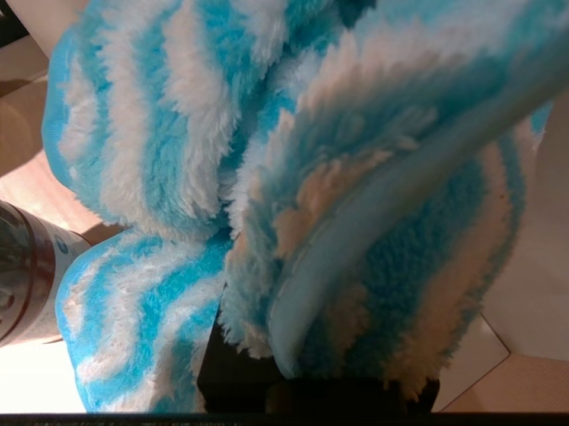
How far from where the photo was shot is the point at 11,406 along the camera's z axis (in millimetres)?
229

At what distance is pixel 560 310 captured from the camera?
190 millimetres

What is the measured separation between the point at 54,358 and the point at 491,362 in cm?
28.6

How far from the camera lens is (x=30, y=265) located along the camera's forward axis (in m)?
0.148

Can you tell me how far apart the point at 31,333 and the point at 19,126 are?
0.601ft

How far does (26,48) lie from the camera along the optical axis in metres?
0.292

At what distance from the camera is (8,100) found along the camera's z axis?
0.279 meters

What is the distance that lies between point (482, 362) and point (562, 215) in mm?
142

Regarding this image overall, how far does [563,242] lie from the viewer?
6.46 inches

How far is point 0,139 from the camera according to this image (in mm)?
271

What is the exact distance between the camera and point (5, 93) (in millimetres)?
280

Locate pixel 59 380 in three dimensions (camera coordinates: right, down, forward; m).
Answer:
(-0.144, 0.107, 0.234)

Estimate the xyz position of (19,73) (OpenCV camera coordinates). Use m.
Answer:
(-0.207, -0.109, 0.285)

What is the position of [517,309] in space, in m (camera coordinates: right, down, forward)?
(0.130, 0.054, 0.218)

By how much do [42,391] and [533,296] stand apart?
291 mm

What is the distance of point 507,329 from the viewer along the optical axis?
240mm

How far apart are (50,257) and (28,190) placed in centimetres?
13.8
